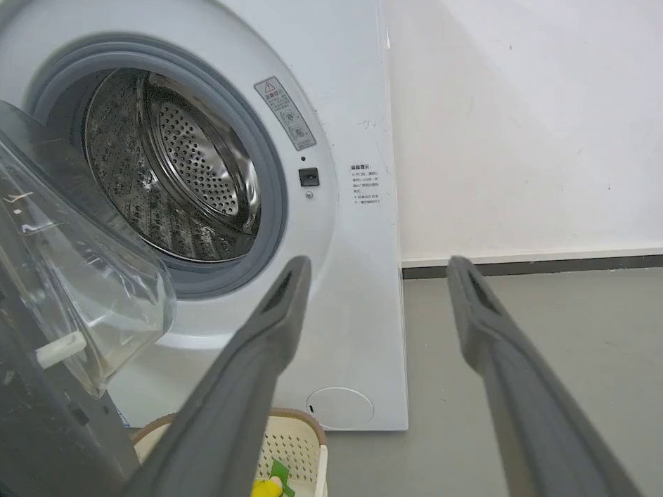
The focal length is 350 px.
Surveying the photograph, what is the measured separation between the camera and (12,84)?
43.3cm

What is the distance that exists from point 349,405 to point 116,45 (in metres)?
0.573

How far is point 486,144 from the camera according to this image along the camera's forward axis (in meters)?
0.817

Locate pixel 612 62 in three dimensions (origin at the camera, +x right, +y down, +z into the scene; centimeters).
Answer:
(62.1, -41.4, 68.0)

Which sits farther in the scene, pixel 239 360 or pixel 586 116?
pixel 586 116

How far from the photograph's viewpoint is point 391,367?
51.8 centimetres

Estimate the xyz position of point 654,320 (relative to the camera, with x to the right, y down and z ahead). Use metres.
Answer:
(0.764, 0.171, 0.718)

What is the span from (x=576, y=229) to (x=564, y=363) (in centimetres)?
40.3

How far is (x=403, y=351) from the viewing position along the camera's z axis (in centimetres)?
50.2

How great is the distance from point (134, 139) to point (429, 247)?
0.773 metres

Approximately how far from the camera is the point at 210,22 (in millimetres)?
356

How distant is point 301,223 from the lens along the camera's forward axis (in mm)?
448

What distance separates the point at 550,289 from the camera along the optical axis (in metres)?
0.897

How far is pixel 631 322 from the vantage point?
2.394 ft

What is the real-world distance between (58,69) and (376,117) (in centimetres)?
36.6

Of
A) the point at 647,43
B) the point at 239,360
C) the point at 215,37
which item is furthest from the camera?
the point at 647,43

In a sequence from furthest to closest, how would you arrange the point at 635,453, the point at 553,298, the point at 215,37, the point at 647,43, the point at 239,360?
the point at 553,298, the point at 647,43, the point at 635,453, the point at 215,37, the point at 239,360

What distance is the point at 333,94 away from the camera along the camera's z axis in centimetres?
35.3

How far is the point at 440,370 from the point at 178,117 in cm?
80.7

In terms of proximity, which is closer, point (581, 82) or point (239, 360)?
point (239, 360)

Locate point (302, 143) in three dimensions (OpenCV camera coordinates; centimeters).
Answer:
(-3.2, -12.0, 40.1)

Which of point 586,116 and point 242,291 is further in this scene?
point 586,116

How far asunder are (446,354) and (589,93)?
686 millimetres
